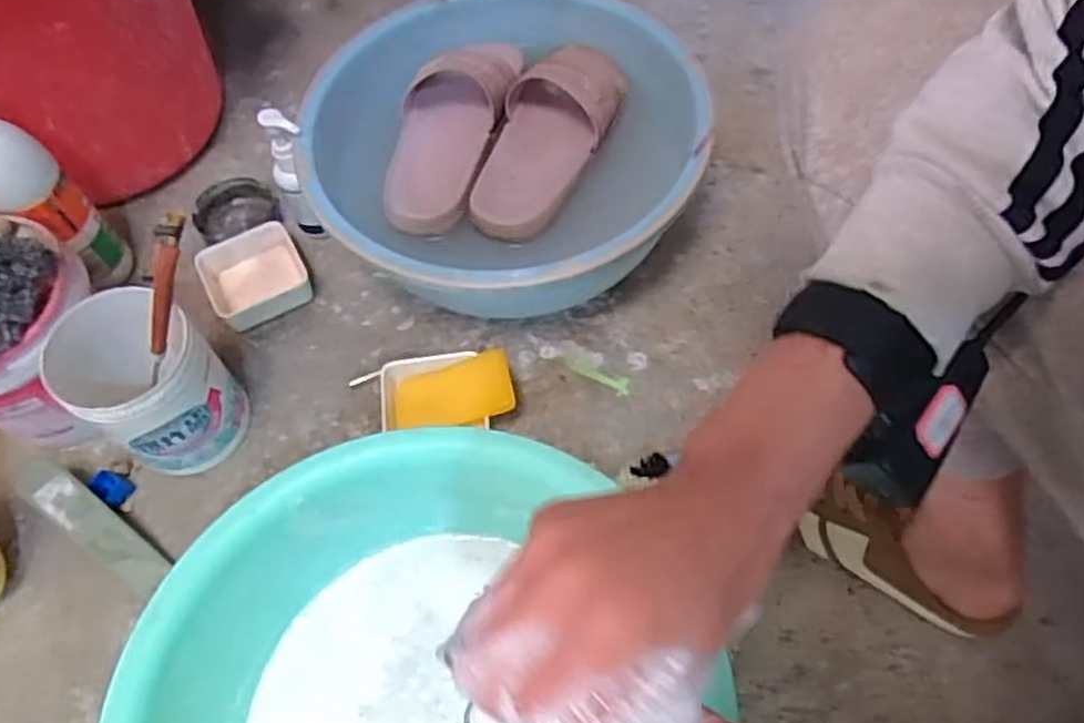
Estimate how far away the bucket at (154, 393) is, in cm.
66.6
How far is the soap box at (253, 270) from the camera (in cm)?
77.6
